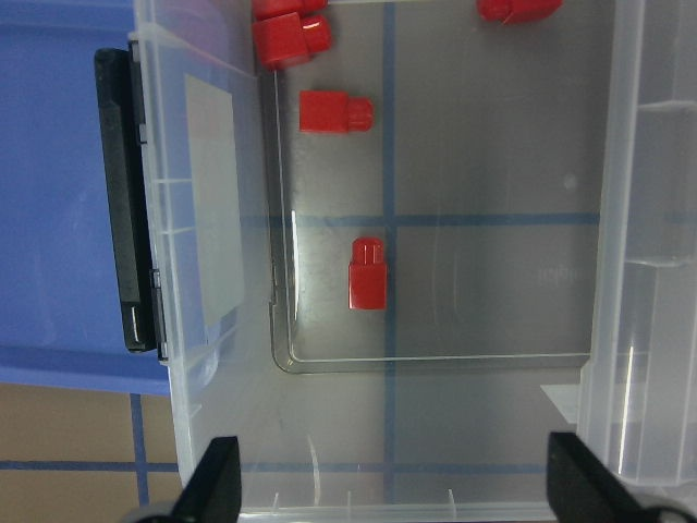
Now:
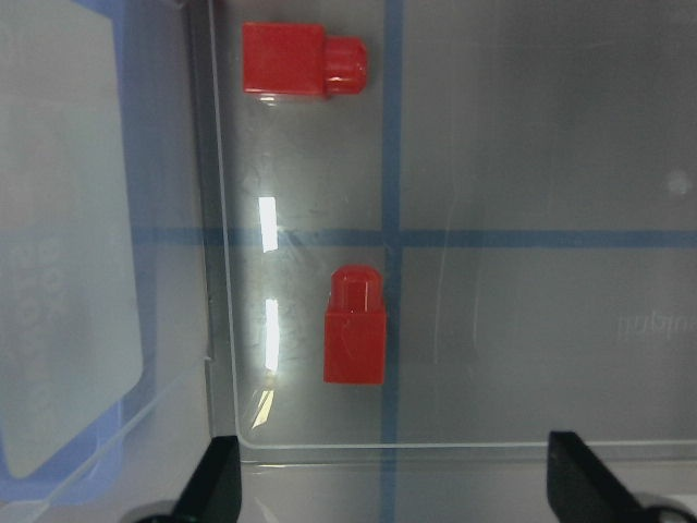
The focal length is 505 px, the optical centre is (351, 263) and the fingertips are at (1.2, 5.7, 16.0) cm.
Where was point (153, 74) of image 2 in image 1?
[246, 121]
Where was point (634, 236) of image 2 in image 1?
[545, 217]
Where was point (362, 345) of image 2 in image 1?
[372, 284]
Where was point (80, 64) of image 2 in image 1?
[221, 120]
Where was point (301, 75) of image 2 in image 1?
[334, 121]
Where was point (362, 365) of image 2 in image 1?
[372, 296]
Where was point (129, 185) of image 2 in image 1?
[238, 189]
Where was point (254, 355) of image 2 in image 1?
[301, 298]
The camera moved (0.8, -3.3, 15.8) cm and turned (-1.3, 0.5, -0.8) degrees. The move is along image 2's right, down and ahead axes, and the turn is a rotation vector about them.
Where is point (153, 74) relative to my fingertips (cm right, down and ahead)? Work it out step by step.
Same point in image 1: (246, 121)
Lens distortion: small
Corrected for the turn = (246, 121) rotated by (1.3, -0.5, 0.8) degrees = (243, 107)
Parallax in x = 243 - 153 = 90 px
Pixels from centre = 243 - 351 = -108 px
Depth = (focal length × move right - pixels from centre × move ahead) / parallax = (505 × 0.8 - (-108) × 15.8) / 90 = (404 - (-1706.4)) / 90 = 2110.4 / 90 = 23.4 cm
Right of the camera = (x - centre x) × depth / focal length = (153 - 351) × 23.4 / 505 = -9.2 cm
Down from the camera = (y - centre y) × depth / focal length = (74 - 263) × 23.4 / 505 = -8.8 cm
From the fingertips = (right, down, depth) - fingertips = (-9.2, -8.8, 23.4) - (1.2, 5.7, 16.0) = (-10.4, -14.5, 7.4) cm
Between the fingers? no
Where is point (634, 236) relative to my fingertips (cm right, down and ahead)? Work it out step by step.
Same point in image 1: (545, 217)
Lens distortion: small
Corrected for the turn = (545, 217) rotated by (1.3, -0.5, 0.8) degrees = (541, 208)
Parallax in x = 541 - 634 = -93 px
Pixels from centre = 541 - 351 = 190 px
Depth = (focal length × move right - pixels from centre × move ahead) / parallax = (505 × 0.8 - 190 × 15.8) / (-93) = (404 - 3002) / (-93) = -2598 / (-93) = 27.9 cm
Right of the camera = (x - centre x) × depth / focal length = (634 - 351) × 27.9 / 505 = 15.6 cm
Down from the camera = (y - centre y) × depth / focal length = (236 - 263) × 27.9 / 505 = -1.5 cm
From the fingertips = (right, down, depth) - fingertips = (15.6, -1.5, 27.9) - (1.2, 5.7, 16.0) = (14.4, -7.2, 11.9) cm
Between the fingers? no
